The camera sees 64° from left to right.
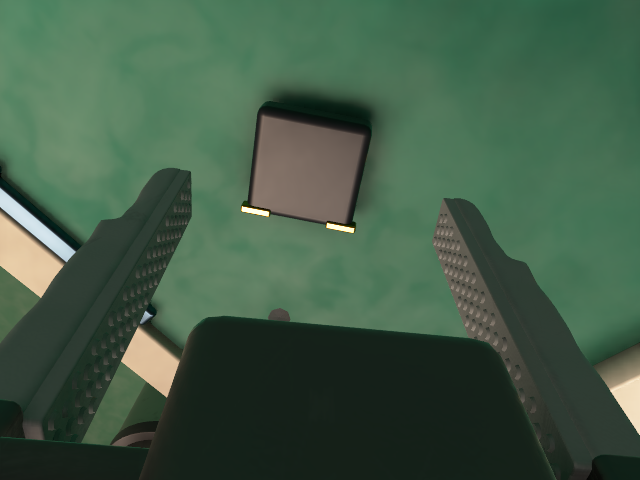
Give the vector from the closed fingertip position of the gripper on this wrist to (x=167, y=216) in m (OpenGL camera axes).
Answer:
(-0.039, -0.005, 0.032)

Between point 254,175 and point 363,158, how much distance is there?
0.049 meters

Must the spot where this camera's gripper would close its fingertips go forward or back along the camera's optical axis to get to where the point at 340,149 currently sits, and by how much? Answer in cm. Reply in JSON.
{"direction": "forward", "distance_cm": 5.1}

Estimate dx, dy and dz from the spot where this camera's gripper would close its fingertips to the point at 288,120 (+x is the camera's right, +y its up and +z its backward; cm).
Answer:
(-1.2, 3.9, -4.7)

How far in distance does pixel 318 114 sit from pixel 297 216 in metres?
0.047

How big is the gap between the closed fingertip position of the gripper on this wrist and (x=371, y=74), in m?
0.082

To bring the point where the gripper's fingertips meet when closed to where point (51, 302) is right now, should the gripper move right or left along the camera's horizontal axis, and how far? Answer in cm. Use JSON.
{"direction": "left", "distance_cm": 5.0}

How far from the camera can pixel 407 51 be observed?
0.213 m

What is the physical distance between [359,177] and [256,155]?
0.046 m

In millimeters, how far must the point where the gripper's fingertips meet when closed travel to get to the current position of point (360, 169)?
61

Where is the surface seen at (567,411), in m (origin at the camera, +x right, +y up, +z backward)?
(0.043, -0.030, -0.089)

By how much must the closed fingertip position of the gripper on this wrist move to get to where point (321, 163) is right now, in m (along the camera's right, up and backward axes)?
(0.002, 0.022, -0.054)

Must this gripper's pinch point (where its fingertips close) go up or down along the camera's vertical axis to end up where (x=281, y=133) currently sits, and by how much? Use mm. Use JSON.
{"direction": "up", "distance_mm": 35}

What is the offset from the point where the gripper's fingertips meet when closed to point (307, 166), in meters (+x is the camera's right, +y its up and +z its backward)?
(-0.004, 0.021, -0.056)

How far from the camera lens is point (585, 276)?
25.5cm

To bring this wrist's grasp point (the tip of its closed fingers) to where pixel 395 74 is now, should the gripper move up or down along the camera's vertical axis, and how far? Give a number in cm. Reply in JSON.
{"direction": "up", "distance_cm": 6.0}

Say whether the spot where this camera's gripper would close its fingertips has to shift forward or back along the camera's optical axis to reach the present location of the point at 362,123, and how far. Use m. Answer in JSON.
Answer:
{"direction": "forward", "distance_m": 0.049}

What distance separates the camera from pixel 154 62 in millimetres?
225

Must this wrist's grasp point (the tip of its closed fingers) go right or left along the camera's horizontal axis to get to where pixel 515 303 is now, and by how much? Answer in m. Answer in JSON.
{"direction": "right", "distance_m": 0.045}

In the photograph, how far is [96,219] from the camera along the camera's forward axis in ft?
0.869
